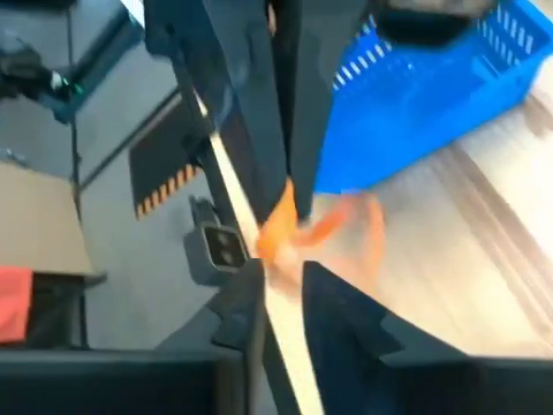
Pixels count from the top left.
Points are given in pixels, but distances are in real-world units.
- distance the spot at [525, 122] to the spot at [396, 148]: 7.9 cm
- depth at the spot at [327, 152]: 31.0 cm
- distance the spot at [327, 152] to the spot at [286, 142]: 21.1 cm
